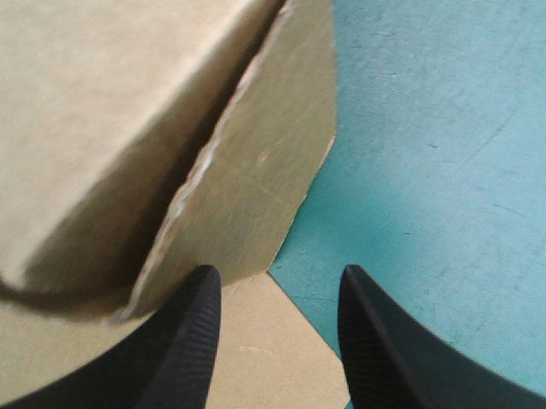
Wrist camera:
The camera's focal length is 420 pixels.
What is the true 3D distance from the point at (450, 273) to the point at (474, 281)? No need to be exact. 14 mm
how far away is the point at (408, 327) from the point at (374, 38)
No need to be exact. 220 mm
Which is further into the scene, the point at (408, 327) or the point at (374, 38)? the point at (374, 38)
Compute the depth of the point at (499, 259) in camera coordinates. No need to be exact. 251 mm
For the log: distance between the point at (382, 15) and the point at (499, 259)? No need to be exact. 164 mm
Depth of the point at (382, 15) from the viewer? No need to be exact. 264 mm
